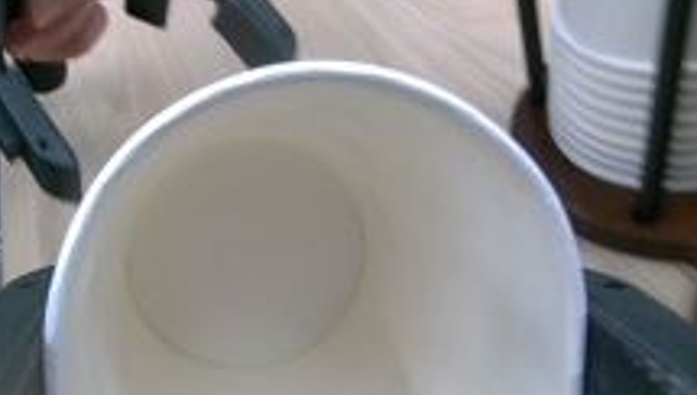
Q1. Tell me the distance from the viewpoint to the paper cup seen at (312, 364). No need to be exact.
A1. 14 centimeters.

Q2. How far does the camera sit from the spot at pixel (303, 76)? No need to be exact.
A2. 7 centimeters.

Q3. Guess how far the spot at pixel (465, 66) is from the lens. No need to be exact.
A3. 31 centimeters.

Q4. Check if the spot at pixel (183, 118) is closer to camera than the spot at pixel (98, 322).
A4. Yep.

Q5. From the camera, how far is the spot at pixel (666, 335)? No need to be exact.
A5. 8 centimeters.

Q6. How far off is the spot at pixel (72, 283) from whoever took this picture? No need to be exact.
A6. 7 centimeters.

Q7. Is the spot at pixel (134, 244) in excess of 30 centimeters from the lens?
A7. Nope.

